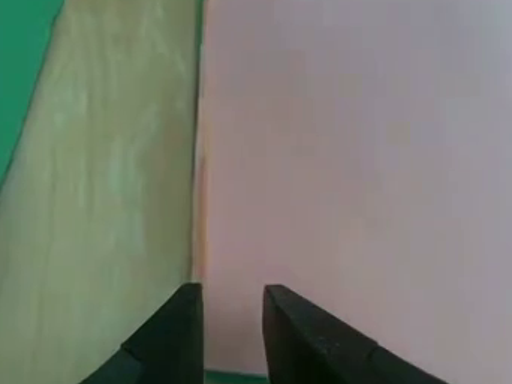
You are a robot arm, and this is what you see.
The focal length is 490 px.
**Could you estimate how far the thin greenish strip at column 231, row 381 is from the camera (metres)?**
0.121m.

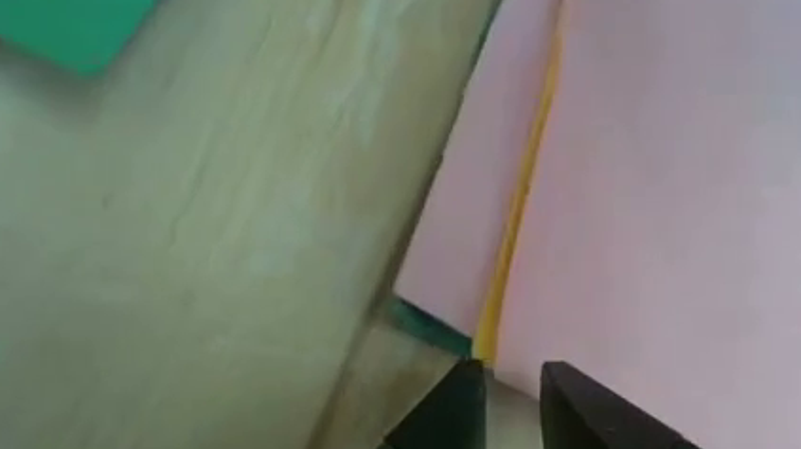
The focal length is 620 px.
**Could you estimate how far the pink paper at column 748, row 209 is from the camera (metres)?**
0.190m.

